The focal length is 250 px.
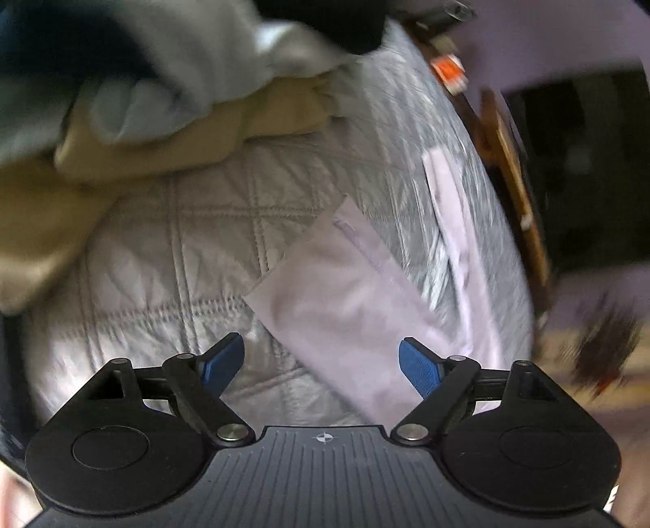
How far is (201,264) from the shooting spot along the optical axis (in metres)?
0.131

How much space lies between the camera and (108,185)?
8.9cm

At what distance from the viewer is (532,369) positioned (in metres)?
0.071

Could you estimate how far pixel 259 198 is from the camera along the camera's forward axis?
0.511 ft

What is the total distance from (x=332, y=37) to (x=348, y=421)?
259mm

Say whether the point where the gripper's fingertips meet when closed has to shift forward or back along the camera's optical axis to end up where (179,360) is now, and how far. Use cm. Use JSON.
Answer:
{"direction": "back", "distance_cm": 4.3}

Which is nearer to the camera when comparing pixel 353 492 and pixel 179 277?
pixel 353 492

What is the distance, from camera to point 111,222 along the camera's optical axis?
10.1cm

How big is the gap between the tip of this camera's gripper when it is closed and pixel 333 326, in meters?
0.053

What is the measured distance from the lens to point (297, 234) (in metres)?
0.171

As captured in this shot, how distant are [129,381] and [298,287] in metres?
0.116

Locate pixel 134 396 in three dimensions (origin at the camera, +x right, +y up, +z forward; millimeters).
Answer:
(-57, -38, 60)

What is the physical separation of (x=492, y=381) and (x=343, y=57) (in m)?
0.187

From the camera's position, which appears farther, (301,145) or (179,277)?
(301,145)

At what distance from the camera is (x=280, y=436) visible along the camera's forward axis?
2.13 inches

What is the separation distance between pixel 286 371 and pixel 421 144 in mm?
294

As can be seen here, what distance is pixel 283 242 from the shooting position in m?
0.164

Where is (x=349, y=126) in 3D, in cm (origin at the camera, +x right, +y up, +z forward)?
(2.4, 12.4, 20.9)

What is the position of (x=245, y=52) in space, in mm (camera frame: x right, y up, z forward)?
(-31, 88, 80)

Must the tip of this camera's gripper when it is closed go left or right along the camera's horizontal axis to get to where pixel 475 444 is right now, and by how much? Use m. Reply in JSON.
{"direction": "right", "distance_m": 0.036}

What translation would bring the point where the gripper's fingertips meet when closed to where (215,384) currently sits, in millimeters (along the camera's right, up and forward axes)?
(-41, -10, -39)

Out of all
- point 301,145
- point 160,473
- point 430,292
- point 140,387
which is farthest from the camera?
point 430,292

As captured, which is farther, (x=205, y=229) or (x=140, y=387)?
(x=205, y=229)

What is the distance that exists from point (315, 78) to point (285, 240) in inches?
4.48

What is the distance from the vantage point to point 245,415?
139mm

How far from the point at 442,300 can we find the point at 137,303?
273 millimetres

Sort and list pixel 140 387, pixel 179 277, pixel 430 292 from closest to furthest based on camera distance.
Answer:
pixel 140 387, pixel 179 277, pixel 430 292
